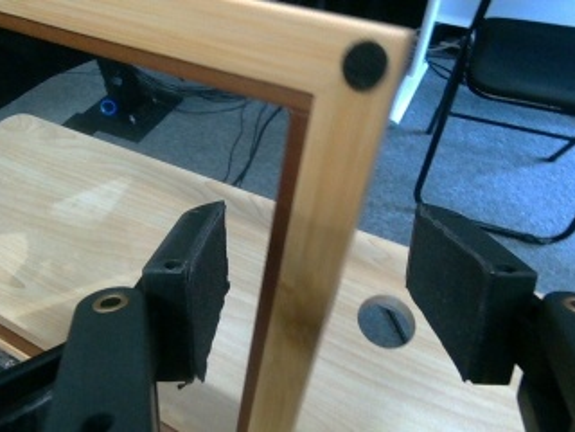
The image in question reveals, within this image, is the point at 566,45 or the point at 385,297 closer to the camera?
the point at 385,297

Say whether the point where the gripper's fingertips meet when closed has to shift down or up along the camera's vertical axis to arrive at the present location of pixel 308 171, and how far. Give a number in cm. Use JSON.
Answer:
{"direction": "up", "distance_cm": 1.9}

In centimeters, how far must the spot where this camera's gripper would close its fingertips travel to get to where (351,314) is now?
25.0

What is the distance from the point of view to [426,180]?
1266mm

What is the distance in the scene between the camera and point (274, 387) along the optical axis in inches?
5.83

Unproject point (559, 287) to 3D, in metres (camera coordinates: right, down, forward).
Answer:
(0.709, 0.185, 1.025)

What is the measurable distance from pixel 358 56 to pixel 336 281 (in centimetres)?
6.4

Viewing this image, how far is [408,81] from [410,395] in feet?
4.74

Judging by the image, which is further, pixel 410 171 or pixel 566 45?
pixel 410 171

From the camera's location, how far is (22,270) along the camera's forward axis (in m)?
0.23

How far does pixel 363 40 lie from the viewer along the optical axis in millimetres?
90

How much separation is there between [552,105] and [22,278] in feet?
3.31

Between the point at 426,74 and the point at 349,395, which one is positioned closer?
the point at 349,395

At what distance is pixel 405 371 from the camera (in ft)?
1.03

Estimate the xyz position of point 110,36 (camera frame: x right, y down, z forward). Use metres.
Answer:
(-0.053, -0.053, 0.114)

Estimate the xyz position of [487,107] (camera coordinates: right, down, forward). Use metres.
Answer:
(0.771, -0.419, 1.513)

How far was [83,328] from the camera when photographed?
6.0 cm

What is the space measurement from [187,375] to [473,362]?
0.181 feet

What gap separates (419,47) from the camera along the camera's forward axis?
1496 millimetres

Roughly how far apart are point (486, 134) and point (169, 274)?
1550mm

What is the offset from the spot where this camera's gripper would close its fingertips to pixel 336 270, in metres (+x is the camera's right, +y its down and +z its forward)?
(0.008, 0.010, 0.004)

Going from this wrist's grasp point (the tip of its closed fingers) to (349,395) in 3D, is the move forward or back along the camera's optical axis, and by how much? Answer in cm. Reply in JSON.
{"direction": "forward", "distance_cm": 18.9}

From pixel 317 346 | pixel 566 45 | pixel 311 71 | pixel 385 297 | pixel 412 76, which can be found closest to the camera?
pixel 311 71

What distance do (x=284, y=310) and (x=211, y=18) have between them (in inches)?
3.53

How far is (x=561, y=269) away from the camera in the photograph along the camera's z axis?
1.06m

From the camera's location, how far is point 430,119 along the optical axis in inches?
57.92

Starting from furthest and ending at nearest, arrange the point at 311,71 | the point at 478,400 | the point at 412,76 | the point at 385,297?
the point at 412,76 > the point at 385,297 > the point at 478,400 > the point at 311,71
